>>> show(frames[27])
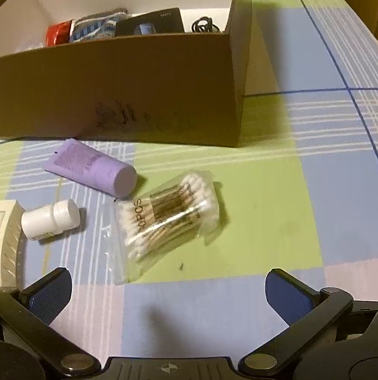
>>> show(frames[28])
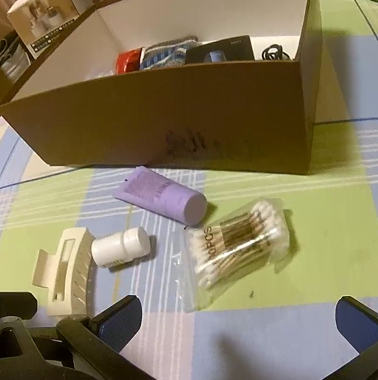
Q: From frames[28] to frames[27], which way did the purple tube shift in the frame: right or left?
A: left
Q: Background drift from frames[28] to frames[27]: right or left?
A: left
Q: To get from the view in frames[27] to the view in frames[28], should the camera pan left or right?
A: left
